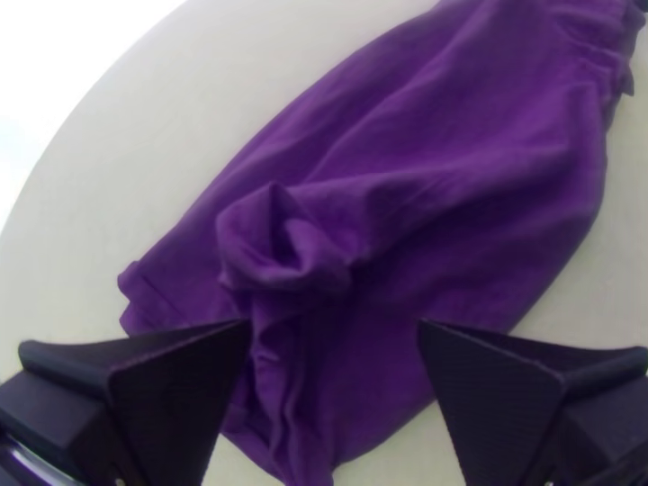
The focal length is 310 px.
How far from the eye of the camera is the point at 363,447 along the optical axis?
147 millimetres

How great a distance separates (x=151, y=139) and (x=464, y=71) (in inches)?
9.08

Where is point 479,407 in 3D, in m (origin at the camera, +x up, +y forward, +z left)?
(-0.045, 0.068, -0.042)

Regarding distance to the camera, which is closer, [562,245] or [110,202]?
[562,245]

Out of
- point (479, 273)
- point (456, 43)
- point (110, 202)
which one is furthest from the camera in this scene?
point (110, 202)

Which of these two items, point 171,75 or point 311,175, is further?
point 171,75

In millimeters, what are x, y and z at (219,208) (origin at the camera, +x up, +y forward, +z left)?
(19, 164, 58)

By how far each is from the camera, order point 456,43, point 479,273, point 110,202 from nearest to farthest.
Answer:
point 479,273, point 456,43, point 110,202

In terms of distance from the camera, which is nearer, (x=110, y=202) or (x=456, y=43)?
(x=456, y=43)

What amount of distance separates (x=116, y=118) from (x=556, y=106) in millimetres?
350

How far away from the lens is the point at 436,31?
162mm

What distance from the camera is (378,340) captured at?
14.4 cm

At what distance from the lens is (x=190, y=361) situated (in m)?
0.07

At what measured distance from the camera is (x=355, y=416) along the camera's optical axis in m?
0.15

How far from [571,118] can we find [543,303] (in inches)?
4.86

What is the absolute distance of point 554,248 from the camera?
0.461 ft

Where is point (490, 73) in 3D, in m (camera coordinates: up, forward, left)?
(0.111, 0.158, -0.107)

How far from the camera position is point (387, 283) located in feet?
0.46

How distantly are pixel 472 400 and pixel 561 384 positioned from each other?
0.04 metres

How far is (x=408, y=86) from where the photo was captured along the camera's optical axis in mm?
160

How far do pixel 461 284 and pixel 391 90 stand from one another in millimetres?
116

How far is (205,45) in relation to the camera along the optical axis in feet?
0.73

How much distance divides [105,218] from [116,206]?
15 millimetres
